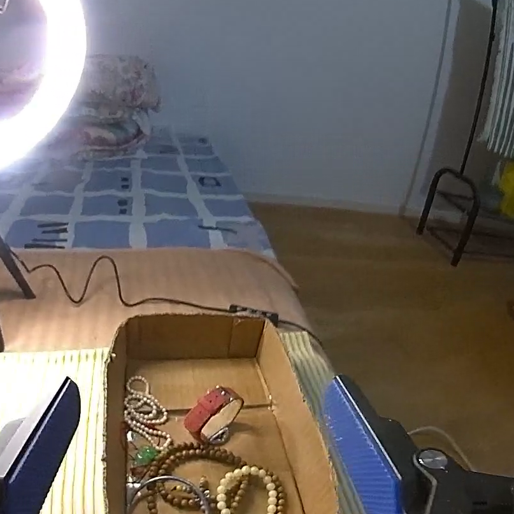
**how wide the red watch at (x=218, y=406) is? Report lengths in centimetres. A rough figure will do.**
About 5 centimetres.

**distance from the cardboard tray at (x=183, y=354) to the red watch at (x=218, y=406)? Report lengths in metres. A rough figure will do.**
About 0.13 metres.

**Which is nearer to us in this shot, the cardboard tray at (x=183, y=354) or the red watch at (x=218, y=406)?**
The red watch.

